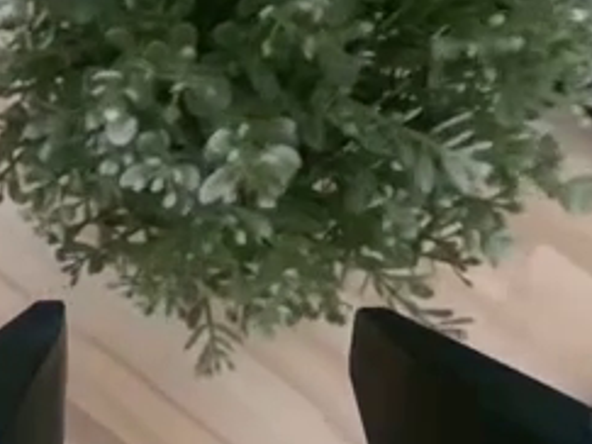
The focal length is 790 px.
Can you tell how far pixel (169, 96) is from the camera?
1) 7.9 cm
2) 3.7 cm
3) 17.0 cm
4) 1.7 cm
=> 3
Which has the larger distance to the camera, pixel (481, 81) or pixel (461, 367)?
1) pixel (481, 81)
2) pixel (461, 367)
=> 1
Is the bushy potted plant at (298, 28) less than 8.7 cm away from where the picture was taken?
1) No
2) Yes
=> 1
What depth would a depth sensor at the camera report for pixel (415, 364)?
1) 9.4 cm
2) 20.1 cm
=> 1
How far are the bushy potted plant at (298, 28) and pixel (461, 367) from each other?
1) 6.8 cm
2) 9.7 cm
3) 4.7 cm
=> 2
